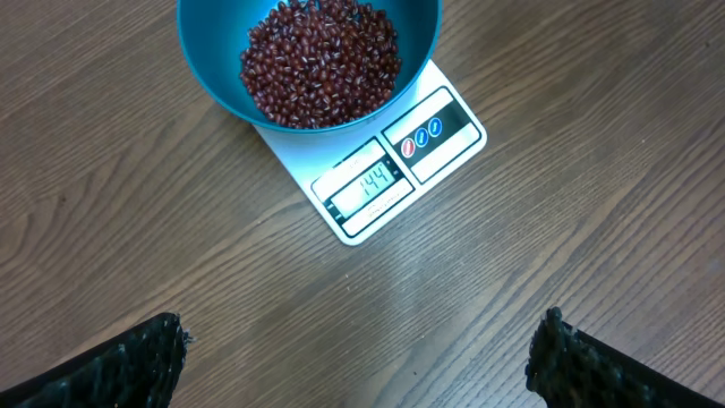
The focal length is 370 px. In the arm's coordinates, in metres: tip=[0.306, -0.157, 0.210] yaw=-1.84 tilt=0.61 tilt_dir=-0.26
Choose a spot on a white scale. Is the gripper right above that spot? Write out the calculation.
White scale: pixel (364, 169)
Where the gripper would land: (363, 284)
Offset right in the image ≈ 0.000 m
Offset up in the image ≈ 0.093 m
Image right, in the arm's axes = (cos(yaw), sin(yaw)) = (cos(-1.84), sin(-1.84)) = (-0.266, -0.964)
Image up, in the arm's axes = (-sin(yaw), cos(yaw)) = (0.964, -0.266)
Move = offset right × image right + offset up × image up = 0.000 × (-0.266, -0.964) + 0.093 × (0.964, -0.266) = (0.090, -0.025) m
New position = tip + move = (0.306, -0.157) + (0.090, -0.025) = (0.396, -0.182) m
Distance to move = √(0.090² + (-0.025)²) = 0.093 m
Lined up (within 0.02 m)? 0.093 ≥ 0.02, so no
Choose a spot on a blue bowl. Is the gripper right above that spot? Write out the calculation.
Blue bowl: pixel (215, 22)
Where the gripper would land: (363, 284)
Offset right in the image ≈ -0.106 m
Offset up in the image ≈ 0.186 m
Image right, in the arm's axes = (cos(yaw), sin(yaw)) = (cos(-1.84), sin(-1.84)) = (-0.266, -0.964)
Image up, in the arm's axes = (-sin(yaw), cos(yaw)) = (0.964, -0.266)
Move = offset right × image right + offset up × image up = -0.106 × (-0.266, -0.964) + 0.186 × (0.964, -0.266) = (0.207, 0.053) m
New position = tip + move = (0.306, -0.157) + (0.207, 0.053) = (0.513, -0.104) m
Distance to move = √(0.207² + 0.053²) = 0.214 m
Lined up (within 0.02 m)? 0.214 ≥ 0.02, so no
